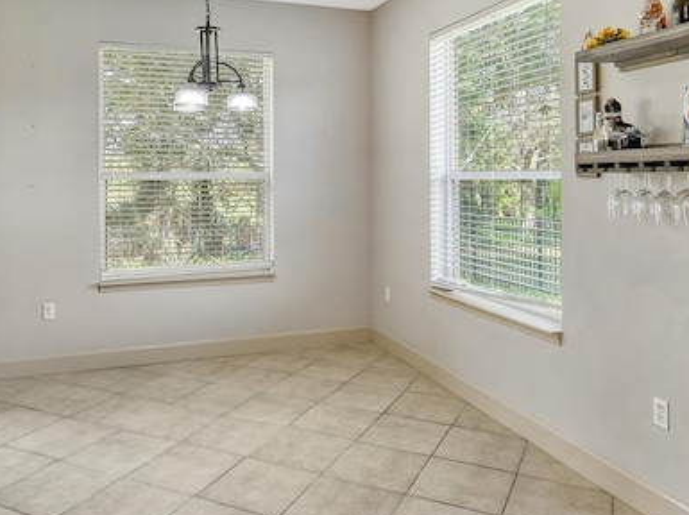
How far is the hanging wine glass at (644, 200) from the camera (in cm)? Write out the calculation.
Edges: (644, 172), (641, 221)
Real size ≈ 19.2 cm
Size in pixels = √((644 - 641)² + (221 - 172)²) = 49 px
Focal length ≈ 600 px
Depth = focal length × real size / size in pixels = 600 × 19.2 / 49 = 235.1 cm
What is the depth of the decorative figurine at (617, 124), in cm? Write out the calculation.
Edges: (615, 98), (626, 149)
Real size ≈ 21.1 cm
Size in pixels = √((626 - 615)² + (149 - 98)²) = 52 px
Depth = focal length × real size / size in pixels = 600 × 21.1 / 52 = 243.5 cm
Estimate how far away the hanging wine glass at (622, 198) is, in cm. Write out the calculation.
Edges: (624, 173), (617, 217)
Real size ≈ 18.5 cm
Size in pixels = √((624 - 617)² + (217 - 173)²) = 45 px
Depth = focal length × real size / size in pixels = 600 × 18.5 / 45 = 246.7 cm
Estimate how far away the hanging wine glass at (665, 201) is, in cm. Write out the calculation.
Edges: (665, 173), (665, 223)
Real size ≈ 19.1 cm
Size in pixels = 223 - 173 = 50 px
Depth = focal length × real size / size in pixels = 600 × 19.1 / 50 = 229.2 cm
